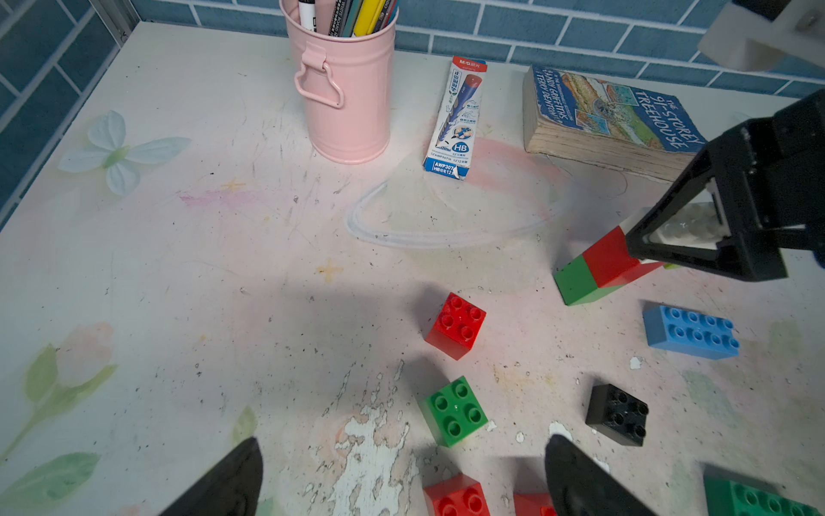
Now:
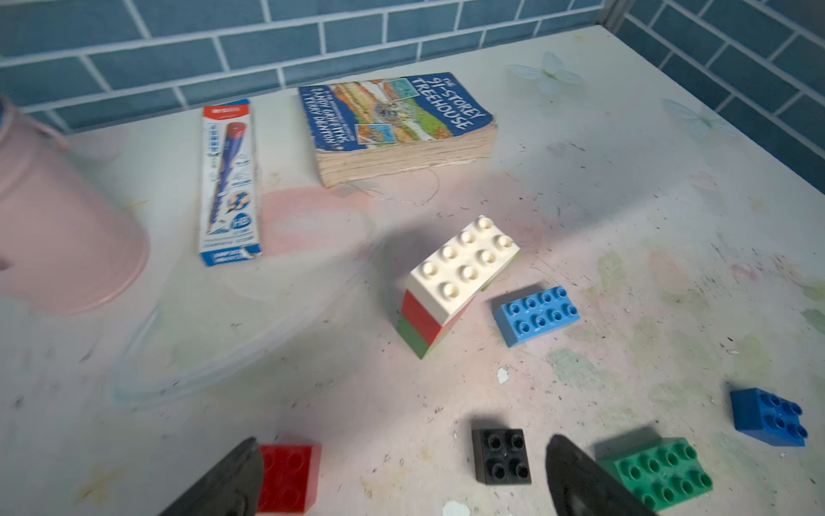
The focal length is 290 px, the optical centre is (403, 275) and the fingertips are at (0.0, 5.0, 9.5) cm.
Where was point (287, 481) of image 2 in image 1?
[469, 323]
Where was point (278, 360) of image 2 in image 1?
[456, 256]
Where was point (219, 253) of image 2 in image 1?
[439, 163]
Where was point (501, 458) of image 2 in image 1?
[621, 412]
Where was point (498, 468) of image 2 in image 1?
[617, 417]
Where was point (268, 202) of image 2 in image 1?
[478, 144]
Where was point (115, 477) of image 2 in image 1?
[338, 271]
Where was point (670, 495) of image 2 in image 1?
out of view
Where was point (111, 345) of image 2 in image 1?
[352, 192]
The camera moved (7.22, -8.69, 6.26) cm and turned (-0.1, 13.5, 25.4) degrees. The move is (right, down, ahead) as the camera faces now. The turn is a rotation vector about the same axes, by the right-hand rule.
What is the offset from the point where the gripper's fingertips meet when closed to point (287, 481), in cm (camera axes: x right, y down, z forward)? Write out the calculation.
Same point in image 1: (469, 323)
Lens distortion: small
Without the rotation = (469, 323) rotated by (0.1, -13.5, -25.4) degrees = (415, 304)
Disparity in y = 304 − 481 = -177 px
Pixels from centre = 304 − 275 = 29 px
Depth = (focal length × move down − pixels from centre × move ahead) ÷ disparity = (290 × (-8.69) − 29 × 6.26) ÷ (-177) = (-2520.1 − 181.54) ÷ (-177) = -2701.64 ÷ (-177) = 15.3 cm
Right of the camera ≈ -6.1 cm
Down from the camera ≈ 10.1 cm
Offset = (right, down, depth) − fingertips = (-6.1, 10.1, 15.3) − (0.0, 5.0, 9.5) = (-6.1, 5.1, 5.8) cm
Would the fingertips close on that exact spot? no
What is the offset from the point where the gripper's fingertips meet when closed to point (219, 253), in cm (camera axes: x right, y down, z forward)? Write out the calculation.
Same point in image 1: (439, 163)
Lens distortion: small
Without the rotation = (439, 163) rotated by (0.1, -13.5, -25.4) degrees = (320, 171)
Disparity in x = 320 − 219 = 101 px
Pixels from centre = 320 − 403 = -83 px
Depth = (focal length × move right − pixels from centre × move ahead) ÷ disparity = (290 × 7.22 − (-83) × 6.26) ÷ 101 = (2093.8 − (-519.58)) ÷ 101 = 2613.38 ÷ 101 = 25.9 cm
Right of the camera = (x − centre x) × depth ÷ focal length = (219 − 403) × 25.9 ÷ 290 = -16.4 cm
Down from the camera = (y − centre y) × depth ÷ focal length = (253 − 275) × 25.9 ÷ 290 = -2.0 cm
Offset = (right, down, depth) − fingertips = (-16.4, -2.0, 25.9) − (0.0, 5.0, 9.5) = (-16.4, -7.0, 16.4) cm
Would the fingertips close on that exact spot? no
